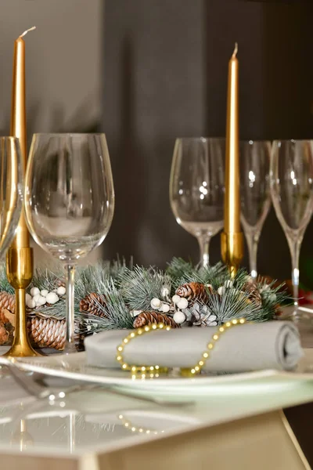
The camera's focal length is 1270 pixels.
From the viewpoint of this photo, the gold beaded necklace seen at [163, 370] is 1.1 metres away.
The empty wine glass seen at [69, 201] lies at roughly 1.2 metres from the camera.
The 3D distance between the empty wine glass seen at [69, 201] and the gold beaded necklace seen at [163, 370] comes to 0.2 metres.
The estimated depth of the pine cone seen at [153, 319] from the camera is 1.3 metres.
Between the surface at [203, 178] and the surface at [88, 164], the one closer to the camera is the surface at [88, 164].
The surface at [96, 317] sits 1.3 metres from the camera.
From where the picture was taken, the surface at [98, 367] is about 1.1 metres away.
